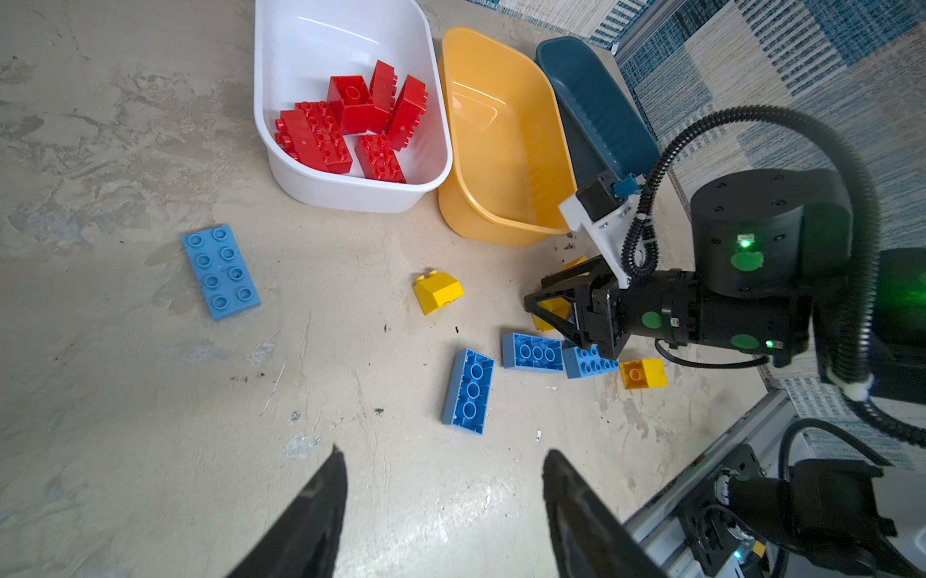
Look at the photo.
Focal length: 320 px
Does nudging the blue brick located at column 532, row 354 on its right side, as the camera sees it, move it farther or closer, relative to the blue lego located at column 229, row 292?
Closer.
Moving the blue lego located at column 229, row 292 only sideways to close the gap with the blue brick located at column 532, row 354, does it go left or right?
Right.
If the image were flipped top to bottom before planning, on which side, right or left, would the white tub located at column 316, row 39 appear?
Left.
